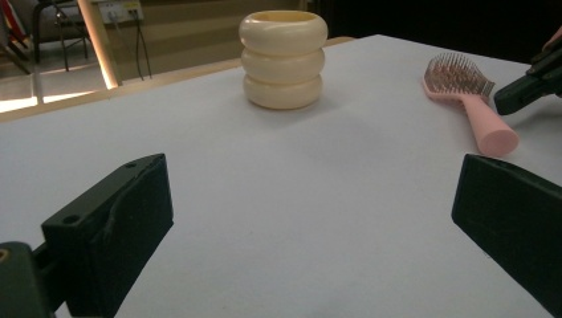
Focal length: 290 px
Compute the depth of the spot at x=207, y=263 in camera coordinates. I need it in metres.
The depth at the spot at x=207, y=263 is 0.179 m.

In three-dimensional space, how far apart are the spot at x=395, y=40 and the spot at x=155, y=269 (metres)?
A string stretched from the spot at x=395, y=40 to the spot at x=155, y=269 would measure 0.652 m.

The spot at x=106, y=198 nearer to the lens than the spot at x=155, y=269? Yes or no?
Yes.

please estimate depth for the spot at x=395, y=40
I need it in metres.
Relative to the camera, the spot at x=395, y=40 sits at a depth of 0.631 m.

